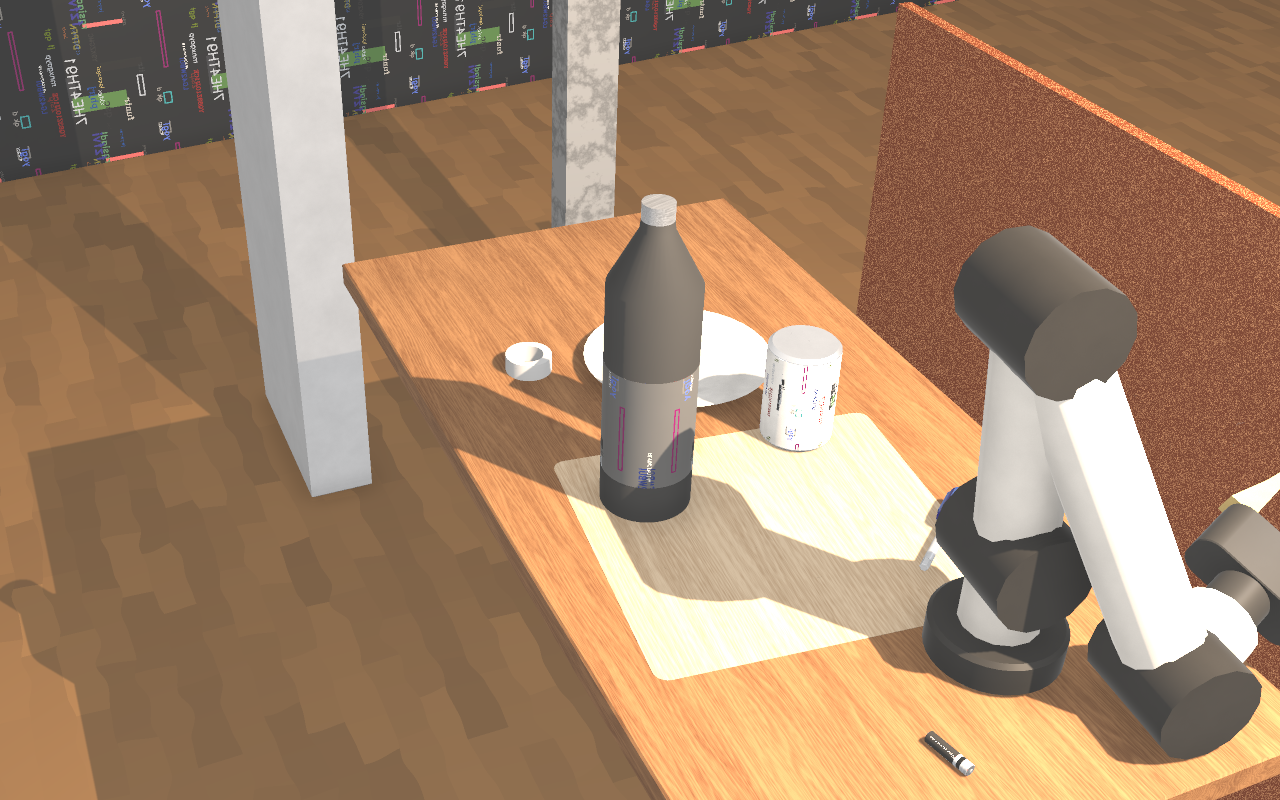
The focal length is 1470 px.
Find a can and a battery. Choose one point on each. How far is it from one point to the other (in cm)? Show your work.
Can: pixel (800, 387), depth ≈ 144.0 cm
Battery: pixel (949, 753), depth ≈ 114.1 cm
Difference in the image plane ≈ 29.8 cm
Depth difference = 144.0 − 114.1 = 29.9 cm
Straight-line distance = √(difference in the image plane² + depth difference²) = √(29.8² + 29.9²) = 42.2 cm
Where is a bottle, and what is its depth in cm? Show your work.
Location: (650, 370)
Edges: (603, 356), (699, 360)
Apparent span = √((699 − 603)² + (360 − 356)²) = 96 px
Physical span ≈ 8.5 cm
Distance = focal length × physical span ÷ apparent span = 1470 × 8.5 ÷ 96 = 130.2 cm
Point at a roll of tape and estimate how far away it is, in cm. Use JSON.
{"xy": [531, 354], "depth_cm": 160.9}
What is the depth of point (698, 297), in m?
1.272
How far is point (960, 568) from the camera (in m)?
1.199
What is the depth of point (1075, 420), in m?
1.058
